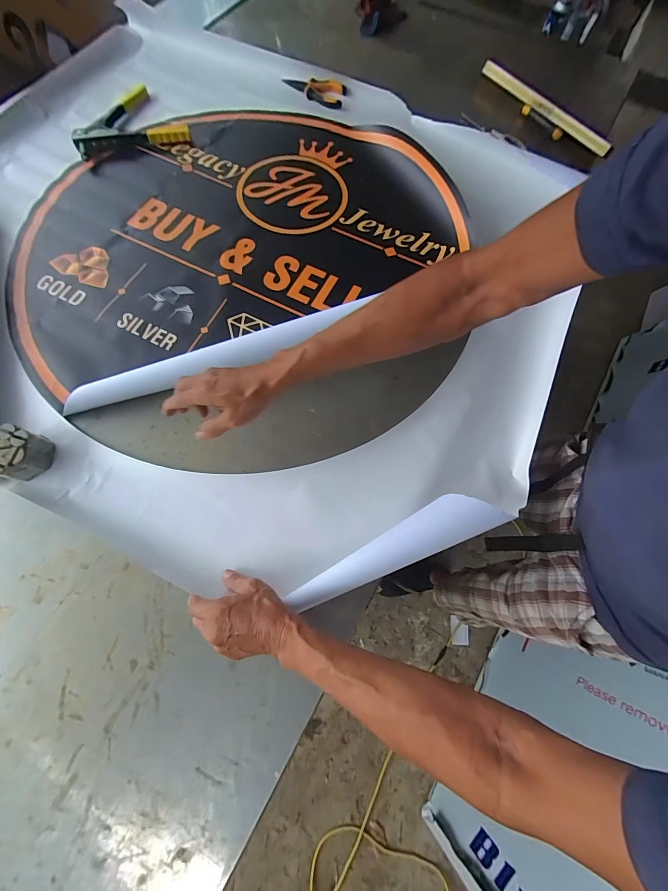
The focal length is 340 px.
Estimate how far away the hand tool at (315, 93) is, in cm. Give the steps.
Edges: (282, 79), (342, 105)
True size parallel to the image plane ≈ 16.0 cm
Size in pixels = sqrt((342 - 282)^2 + (105 - 79)^2) = 65 px
Depth = focal length * true size / size in pixels = 340 * 16.0 / 65 = 83.7 cm
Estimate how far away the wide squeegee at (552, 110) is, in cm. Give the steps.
Edges: (481, 70), (604, 157)
True size parallel to the image plane ≈ 37.2 cm
Size in pixels = sqrt((604 - 481)^2 + (157 - 70)^2) = 151 px
Depth = focal length * true size / size in pixels = 340 * 37.2 / 151 = 83.8 cm
